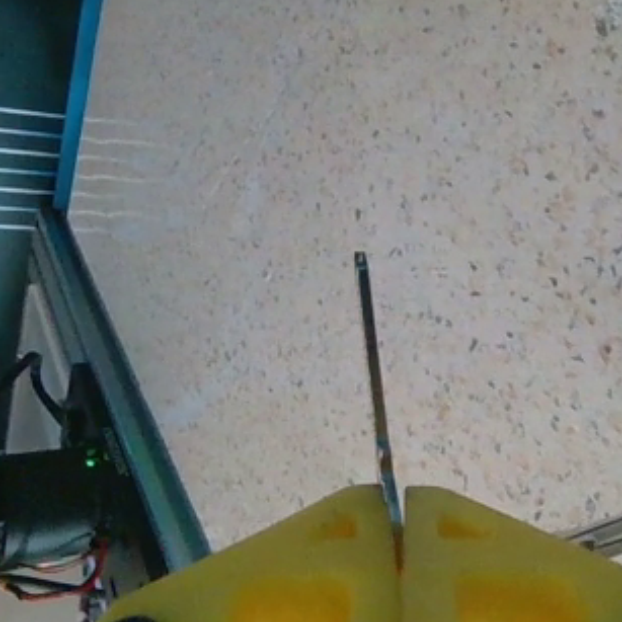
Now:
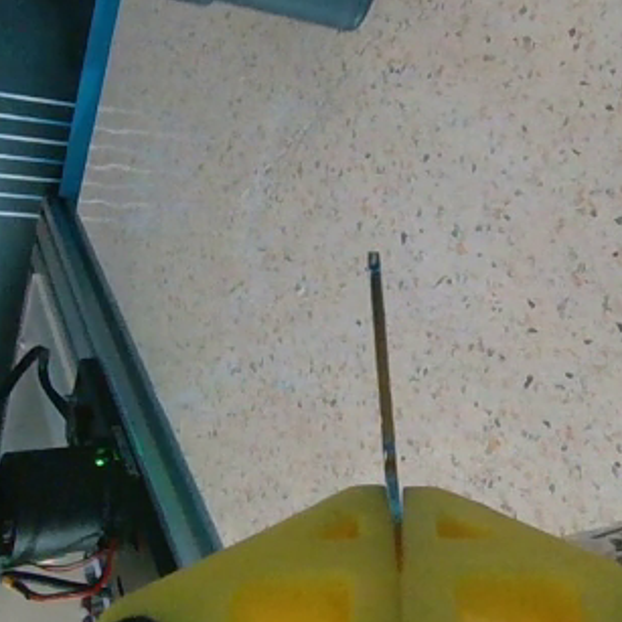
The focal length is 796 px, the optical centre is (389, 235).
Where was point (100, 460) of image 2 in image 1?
[90, 461]
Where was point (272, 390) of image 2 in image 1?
[245, 377]
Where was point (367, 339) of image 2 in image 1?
[328, 317]
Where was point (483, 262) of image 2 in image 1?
[429, 230]
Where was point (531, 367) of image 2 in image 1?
[476, 330]
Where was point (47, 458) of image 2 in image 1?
[38, 460]
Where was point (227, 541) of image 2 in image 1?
[214, 536]
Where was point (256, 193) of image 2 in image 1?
[226, 184]
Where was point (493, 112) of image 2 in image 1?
[434, 82]
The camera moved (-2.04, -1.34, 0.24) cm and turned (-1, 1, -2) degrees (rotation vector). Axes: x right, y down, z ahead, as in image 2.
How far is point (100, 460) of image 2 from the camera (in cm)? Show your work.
Same point in image 1: (90, 461)
Lens distortion: small
Corrected for the turn = (90, 461) rotated by (1, -1, 2) degrees = (68, 437)
Parallax in x = 68 - 100 = -32 px
Pixels from centre = 68 - 389 = -321 px
Depth = (focal length * move right - pixels from centre * move ahead) / parallax = (796 * (-2.04) - (-321) * 0.24) / (-32) = (-1623.84 - (-77.04)) / (-32) = -1546.8 / (-32) = 48.3 cm
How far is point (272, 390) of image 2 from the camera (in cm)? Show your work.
Same point in image 1: (245, 377)
Lens distortion: small
Corrected for the turn = (245, 377) rotated by (1, -1, 2) degrees = (226, 358)
Parallax in x = 226 - 272 = -46 px
Pixels from centre = 226 - 389 = -163 px
Depth = (focal length * move right - pixels from centre * move ahead) / parallax = (796 * (-2.04) - (-163) * 0.24) / (-46) = (-1623.84 - (-39.12)) / (-46) = -1584.72 / (-46) = 34.5 cm
